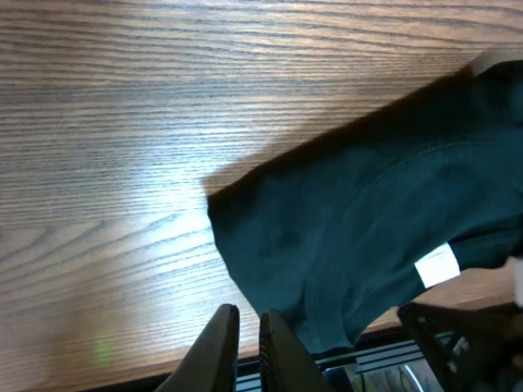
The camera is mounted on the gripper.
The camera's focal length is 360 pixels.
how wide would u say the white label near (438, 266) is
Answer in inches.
1.0in
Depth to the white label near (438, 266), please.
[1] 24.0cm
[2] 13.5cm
[1]
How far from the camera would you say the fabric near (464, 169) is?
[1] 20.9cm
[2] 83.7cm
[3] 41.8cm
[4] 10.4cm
[1]
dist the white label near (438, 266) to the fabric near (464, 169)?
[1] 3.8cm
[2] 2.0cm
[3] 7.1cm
[3]
